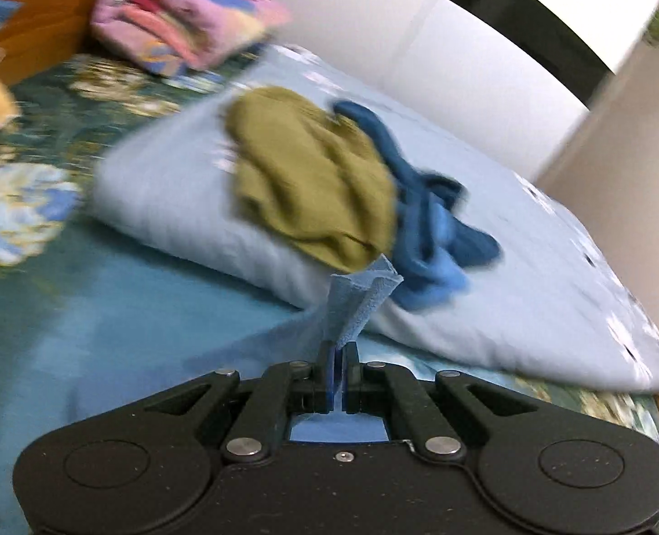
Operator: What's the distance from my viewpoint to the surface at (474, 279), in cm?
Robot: 51.1
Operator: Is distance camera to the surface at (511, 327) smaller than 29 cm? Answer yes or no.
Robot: no
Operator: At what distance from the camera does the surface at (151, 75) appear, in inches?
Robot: 24.9
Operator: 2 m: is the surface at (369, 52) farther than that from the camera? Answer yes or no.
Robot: no
